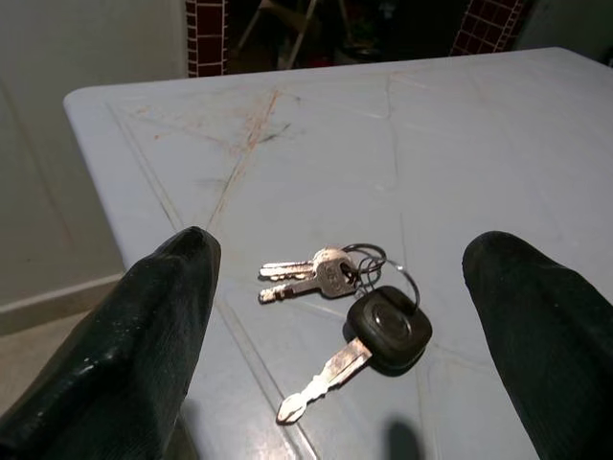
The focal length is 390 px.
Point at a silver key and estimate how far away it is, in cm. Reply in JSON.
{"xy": [341, 366], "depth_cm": 15.6}
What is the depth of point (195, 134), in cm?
27.6
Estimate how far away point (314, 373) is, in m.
0.154
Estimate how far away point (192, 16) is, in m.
0.646
